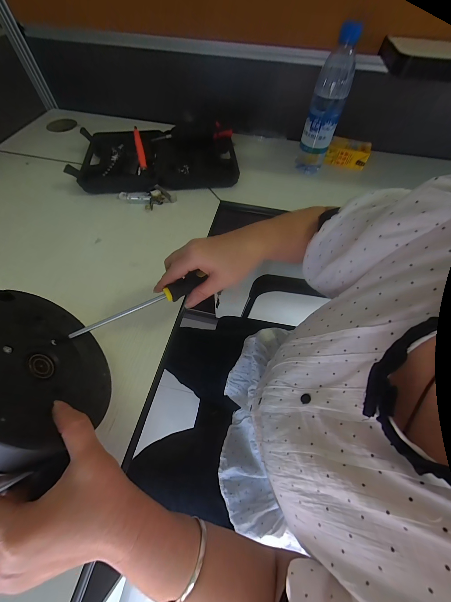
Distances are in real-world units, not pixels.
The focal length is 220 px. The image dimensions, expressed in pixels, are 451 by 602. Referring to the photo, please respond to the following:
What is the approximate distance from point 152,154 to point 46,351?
508 mm

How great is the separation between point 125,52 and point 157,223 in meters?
0.443

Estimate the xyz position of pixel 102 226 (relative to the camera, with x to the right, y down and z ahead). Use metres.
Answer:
(-0.242, -0.146, 0.439)

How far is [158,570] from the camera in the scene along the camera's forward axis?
0.179 m

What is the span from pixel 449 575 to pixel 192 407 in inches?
35.29

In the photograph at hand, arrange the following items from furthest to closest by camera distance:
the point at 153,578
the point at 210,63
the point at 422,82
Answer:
the point at 210,63, the point at 422,82, the point at 153,578

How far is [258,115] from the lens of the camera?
559 millimetres

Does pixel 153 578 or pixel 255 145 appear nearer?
pixel 153 578

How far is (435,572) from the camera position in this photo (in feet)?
0.413

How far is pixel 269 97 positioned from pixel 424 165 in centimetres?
43.8

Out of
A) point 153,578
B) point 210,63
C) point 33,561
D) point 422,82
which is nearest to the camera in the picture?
point 33,561

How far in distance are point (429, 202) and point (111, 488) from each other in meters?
0.352

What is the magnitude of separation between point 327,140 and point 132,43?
503 mm

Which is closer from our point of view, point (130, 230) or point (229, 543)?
point (229, 543)

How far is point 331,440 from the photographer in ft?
0.661

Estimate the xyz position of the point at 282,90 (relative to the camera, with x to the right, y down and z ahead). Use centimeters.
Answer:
(12.5, -46.6, 49.3)

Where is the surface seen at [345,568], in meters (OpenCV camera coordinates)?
(0.087, 0.194, 0.162)

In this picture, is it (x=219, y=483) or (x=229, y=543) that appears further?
(x=219, y=483)

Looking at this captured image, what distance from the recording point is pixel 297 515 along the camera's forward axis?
0.660 feet

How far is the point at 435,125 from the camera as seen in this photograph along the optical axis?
19.04 inches

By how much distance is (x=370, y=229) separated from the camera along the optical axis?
0.233m

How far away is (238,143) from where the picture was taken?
0.572 metres

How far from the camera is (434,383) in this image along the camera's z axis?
156mm
